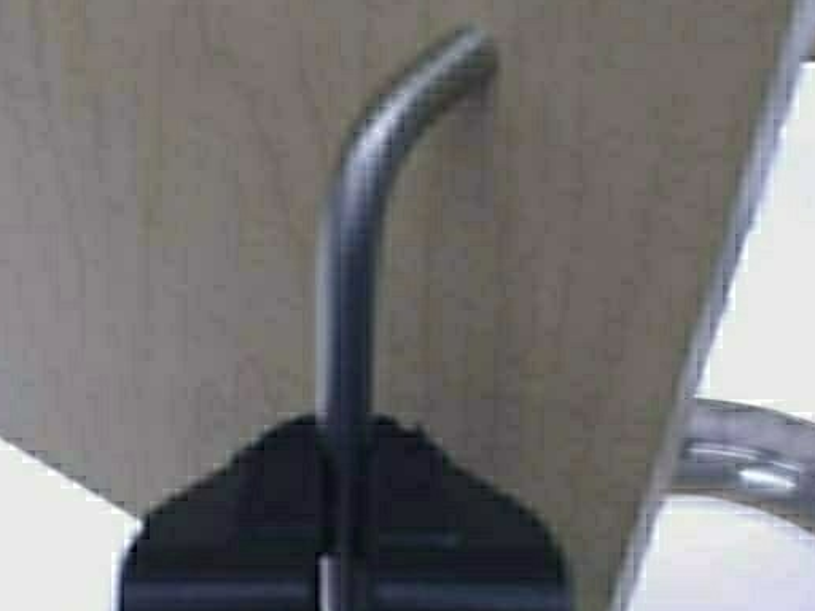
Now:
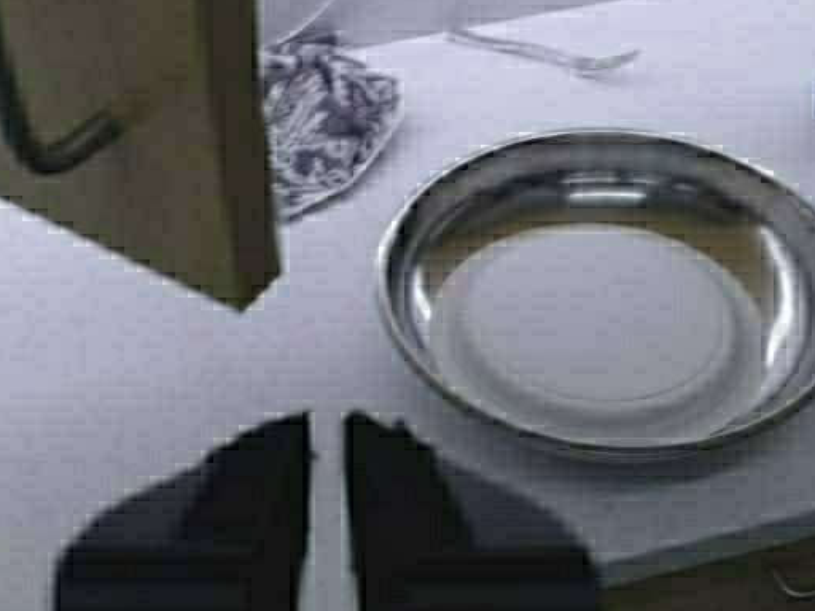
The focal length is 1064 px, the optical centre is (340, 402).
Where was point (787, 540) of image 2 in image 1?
out of view
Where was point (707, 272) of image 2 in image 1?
out of view
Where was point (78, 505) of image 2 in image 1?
out of view
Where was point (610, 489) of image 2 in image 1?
out of view
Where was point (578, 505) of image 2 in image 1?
out of view
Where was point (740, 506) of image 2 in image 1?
out of view
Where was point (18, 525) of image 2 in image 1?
out of view
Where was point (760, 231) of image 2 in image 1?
out of view
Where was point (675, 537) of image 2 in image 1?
out of view
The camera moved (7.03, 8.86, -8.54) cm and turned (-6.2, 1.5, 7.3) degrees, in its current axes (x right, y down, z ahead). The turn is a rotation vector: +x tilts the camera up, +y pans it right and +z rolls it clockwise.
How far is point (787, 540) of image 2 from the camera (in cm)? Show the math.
Same point in image 1: out of view, so can't triangulate
Estimated depth ~ 63.4 cm
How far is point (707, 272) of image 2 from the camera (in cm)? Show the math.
Same point in image 1: out of view, so can't triangulate
Estimated depth ~ 74.0 cm
